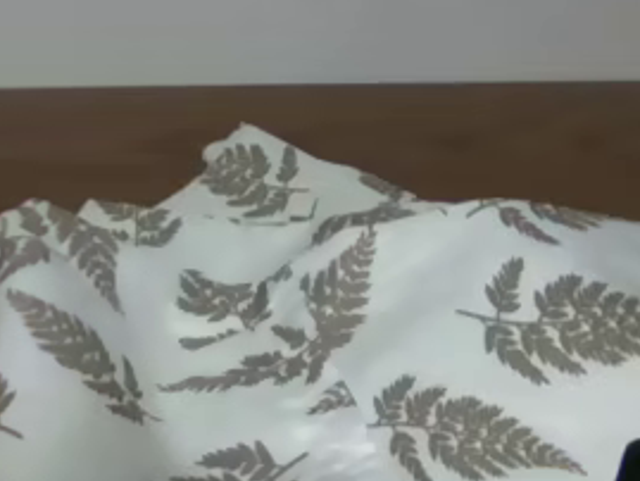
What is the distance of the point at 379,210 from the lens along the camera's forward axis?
36.4cm

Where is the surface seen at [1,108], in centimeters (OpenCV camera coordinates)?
(-24.2, -10.0, 56.0)

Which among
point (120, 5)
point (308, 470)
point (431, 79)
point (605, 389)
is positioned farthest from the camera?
point (431, 79)

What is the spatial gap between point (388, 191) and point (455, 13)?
0.783 feet

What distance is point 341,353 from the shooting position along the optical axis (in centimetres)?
31.5

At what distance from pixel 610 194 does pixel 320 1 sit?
0.252 m

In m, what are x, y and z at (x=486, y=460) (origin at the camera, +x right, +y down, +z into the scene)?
(0.058, 0.078, 0.285)

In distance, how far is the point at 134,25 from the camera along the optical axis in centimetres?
57.9

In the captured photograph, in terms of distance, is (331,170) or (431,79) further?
(431,79)

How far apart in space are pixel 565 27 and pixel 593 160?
0.149 metres

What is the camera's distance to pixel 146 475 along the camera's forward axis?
0.260 metres

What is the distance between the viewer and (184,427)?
0.955 ft

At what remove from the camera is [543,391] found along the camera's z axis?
30.5 cm

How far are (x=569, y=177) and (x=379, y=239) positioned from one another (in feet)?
0.717

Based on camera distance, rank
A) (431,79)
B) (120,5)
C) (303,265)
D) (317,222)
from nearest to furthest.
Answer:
(303,265)
(317,222)
(120,5)
(431,79)

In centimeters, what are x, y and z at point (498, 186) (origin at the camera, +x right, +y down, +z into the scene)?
(11.0, -3.4, 49.8)

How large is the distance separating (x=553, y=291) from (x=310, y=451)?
12.3 cm

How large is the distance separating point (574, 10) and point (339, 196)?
312 mm

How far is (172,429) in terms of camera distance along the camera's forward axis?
0.951 feet

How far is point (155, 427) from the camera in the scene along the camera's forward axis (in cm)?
28.7

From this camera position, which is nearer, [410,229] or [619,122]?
[410,229]

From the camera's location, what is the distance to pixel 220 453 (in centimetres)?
28.1

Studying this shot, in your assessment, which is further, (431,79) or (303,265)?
(431,79)
